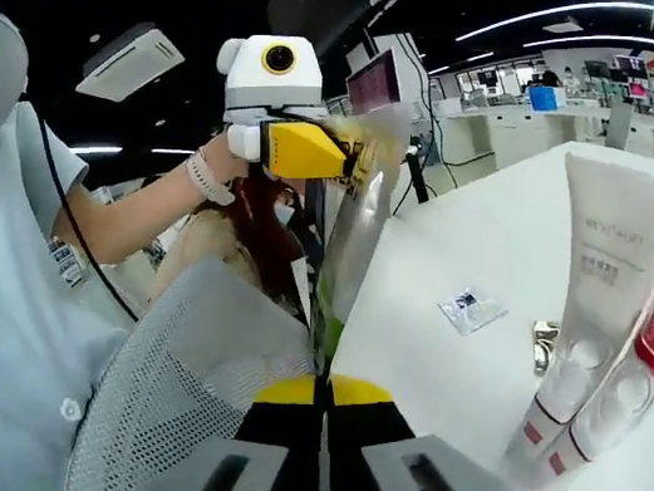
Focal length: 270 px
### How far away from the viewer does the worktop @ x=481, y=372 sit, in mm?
185mm

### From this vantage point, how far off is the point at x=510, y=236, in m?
0.340m

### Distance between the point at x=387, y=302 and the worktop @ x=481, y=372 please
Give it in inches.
6.3in

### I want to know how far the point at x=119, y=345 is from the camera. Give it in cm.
14.2cm

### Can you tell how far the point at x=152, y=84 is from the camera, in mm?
2375mm

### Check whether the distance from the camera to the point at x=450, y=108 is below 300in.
yep

